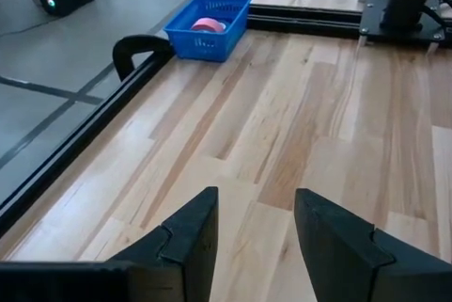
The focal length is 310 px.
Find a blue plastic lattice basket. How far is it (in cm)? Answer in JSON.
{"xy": [206, 46], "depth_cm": 50.4}
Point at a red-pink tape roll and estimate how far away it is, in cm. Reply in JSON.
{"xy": [206, 24], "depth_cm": 49.6}
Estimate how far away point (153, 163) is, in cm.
37.0
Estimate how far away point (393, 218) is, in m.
0.294
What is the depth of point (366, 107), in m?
0.410
